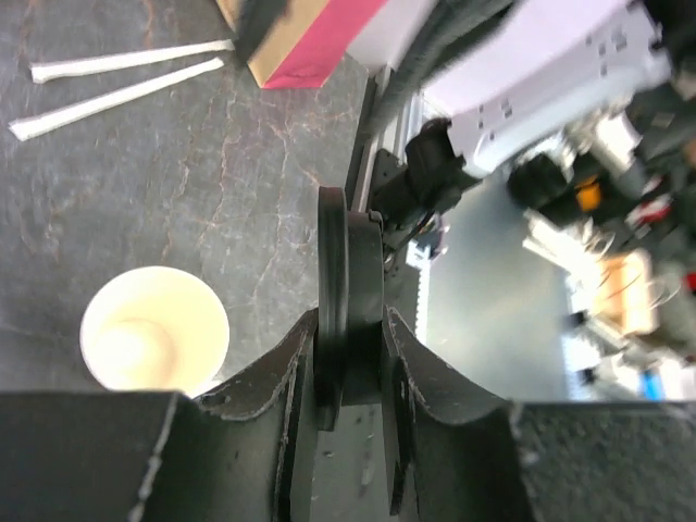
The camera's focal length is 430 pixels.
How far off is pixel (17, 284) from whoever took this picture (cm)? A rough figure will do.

Approximately 31 cm.

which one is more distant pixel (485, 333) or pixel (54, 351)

Pixel (485, 333).

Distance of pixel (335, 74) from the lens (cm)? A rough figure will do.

Approximately 64 cm.

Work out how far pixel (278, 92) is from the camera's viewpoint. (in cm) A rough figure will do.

Approximately 55 cm.

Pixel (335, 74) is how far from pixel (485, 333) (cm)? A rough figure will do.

Approximately 45 cm.

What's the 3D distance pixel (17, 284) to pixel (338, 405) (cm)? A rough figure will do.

Approximately 31 cm.

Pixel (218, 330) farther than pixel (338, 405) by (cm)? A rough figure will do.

Approximately 17 cm.

